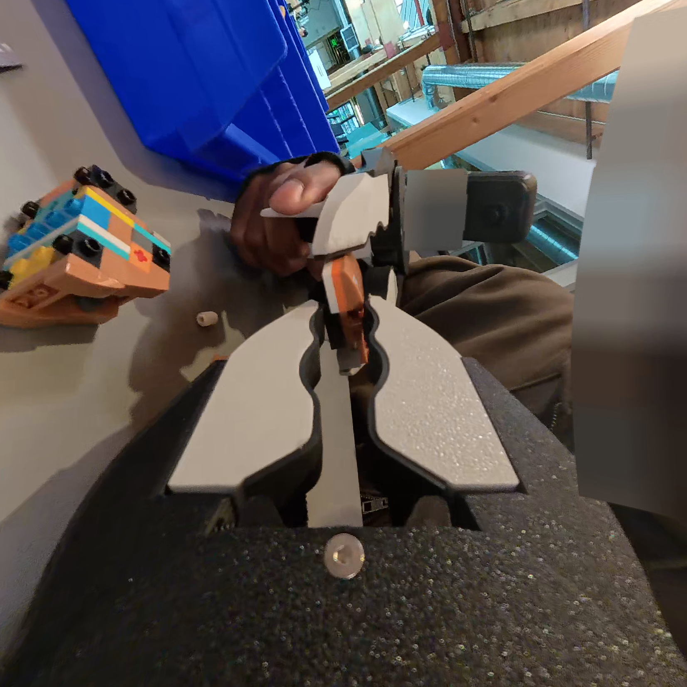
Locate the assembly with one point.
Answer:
(347, 286)

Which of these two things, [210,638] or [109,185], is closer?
[210,638]

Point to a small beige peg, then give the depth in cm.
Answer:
[207,318], 18.3 cm

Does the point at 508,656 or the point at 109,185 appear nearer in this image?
the point at 508,656

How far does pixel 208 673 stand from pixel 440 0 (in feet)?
22.511

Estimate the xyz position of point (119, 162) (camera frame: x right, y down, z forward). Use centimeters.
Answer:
(-11.7, -9.6, 17.4)

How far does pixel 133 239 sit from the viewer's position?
113 mm

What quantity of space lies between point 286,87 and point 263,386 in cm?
38.7

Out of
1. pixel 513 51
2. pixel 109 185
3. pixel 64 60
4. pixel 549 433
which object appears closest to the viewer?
pixel 549 433

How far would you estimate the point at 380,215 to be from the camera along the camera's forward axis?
0.563 ft

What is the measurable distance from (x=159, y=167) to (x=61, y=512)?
0.195 meters

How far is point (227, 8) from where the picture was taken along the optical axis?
0.164m

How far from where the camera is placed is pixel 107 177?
11.1 centimetres

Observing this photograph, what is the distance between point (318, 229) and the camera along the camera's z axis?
0.128 metres

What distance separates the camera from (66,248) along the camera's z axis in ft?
0.303

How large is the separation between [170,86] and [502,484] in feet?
0.804

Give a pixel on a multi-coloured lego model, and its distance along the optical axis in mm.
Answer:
[80, 247], 93 mm

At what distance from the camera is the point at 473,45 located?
4.660m

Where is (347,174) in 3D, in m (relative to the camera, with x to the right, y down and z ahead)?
(0.002, -0.087, 0.167)

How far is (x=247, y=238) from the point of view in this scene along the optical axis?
224mm
